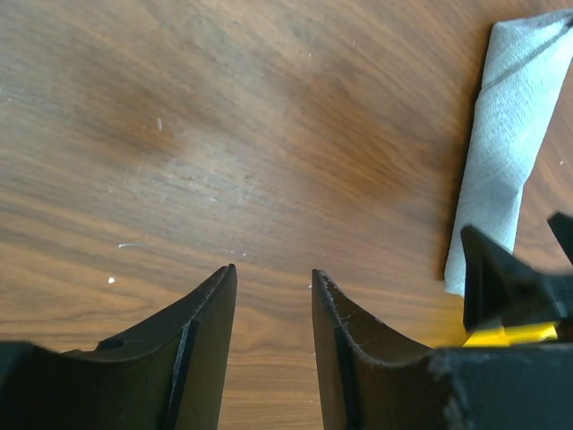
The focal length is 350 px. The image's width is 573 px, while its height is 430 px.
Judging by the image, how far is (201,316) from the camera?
3.59 inches

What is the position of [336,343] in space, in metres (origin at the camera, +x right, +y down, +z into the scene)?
(0.010, 0.027, 0.076)

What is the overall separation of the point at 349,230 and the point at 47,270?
202 mm

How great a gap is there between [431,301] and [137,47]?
0.35m

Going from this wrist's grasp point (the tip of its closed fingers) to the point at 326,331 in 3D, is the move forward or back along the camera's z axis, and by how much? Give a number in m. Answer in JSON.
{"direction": "back", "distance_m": 0.057}

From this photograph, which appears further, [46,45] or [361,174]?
[361,174]

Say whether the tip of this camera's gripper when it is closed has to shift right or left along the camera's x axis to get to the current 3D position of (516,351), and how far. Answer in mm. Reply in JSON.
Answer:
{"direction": "right", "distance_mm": 30}

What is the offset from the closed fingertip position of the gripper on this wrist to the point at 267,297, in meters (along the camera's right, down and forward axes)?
(-0.012, 0.038, 0.127)

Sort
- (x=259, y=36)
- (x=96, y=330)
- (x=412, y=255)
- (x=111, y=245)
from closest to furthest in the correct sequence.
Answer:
(x=259, y=36) → (x=111, y=245) → (x=96, y=330) → (x=412, y=255)

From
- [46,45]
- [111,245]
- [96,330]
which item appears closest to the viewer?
[46,45]

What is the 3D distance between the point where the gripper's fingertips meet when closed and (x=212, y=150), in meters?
0.09

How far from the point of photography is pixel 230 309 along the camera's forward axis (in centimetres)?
13.2

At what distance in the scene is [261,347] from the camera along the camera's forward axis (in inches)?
11.81

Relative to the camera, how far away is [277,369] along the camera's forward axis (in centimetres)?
32.5

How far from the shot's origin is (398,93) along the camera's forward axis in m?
0.23

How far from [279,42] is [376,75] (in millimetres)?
68

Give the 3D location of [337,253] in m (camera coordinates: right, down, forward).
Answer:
(0.036, 0.028, 0.282)

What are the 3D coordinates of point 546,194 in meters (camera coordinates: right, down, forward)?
(0.268, -0.024, 0.363)

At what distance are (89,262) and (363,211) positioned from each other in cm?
18.9

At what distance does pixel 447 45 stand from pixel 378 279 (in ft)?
0.64

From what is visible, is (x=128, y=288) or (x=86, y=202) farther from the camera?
(x=128, y=288)

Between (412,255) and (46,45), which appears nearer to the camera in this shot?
(46,45)

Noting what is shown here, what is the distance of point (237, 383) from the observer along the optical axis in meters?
0.31

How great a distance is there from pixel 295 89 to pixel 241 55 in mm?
36

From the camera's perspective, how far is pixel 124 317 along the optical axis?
0.23 m

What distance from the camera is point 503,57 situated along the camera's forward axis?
0.23 m

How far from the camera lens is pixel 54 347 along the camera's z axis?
0.22 m
